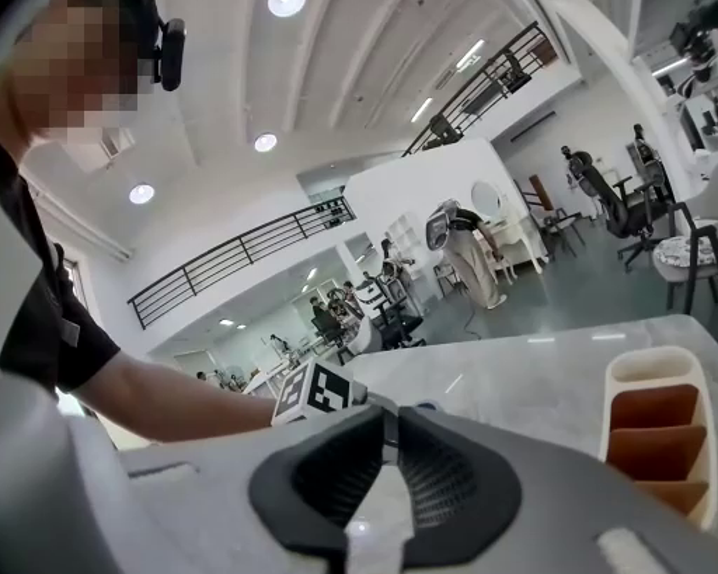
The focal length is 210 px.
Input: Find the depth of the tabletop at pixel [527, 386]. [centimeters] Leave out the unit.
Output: 28.0
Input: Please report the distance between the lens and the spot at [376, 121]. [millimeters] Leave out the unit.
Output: 6981
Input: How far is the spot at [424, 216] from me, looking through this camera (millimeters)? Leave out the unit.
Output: 4097
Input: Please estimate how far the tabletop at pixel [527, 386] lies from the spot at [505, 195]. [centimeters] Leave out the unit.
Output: 340.0
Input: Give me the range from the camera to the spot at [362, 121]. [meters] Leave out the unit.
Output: 6.742
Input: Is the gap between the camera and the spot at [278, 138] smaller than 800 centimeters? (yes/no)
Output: yes
